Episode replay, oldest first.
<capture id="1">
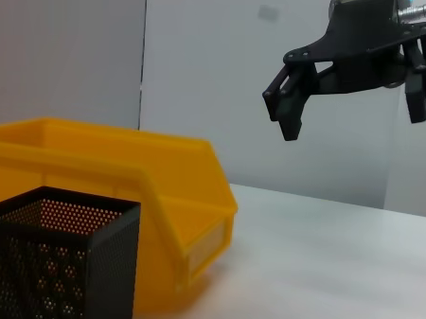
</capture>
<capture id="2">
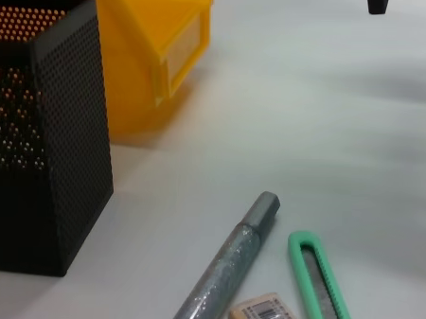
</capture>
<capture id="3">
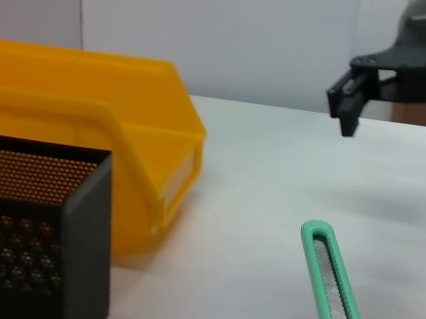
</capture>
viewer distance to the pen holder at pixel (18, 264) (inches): 10.9
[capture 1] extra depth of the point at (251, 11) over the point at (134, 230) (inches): 19.6
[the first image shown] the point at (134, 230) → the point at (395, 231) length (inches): 17.5
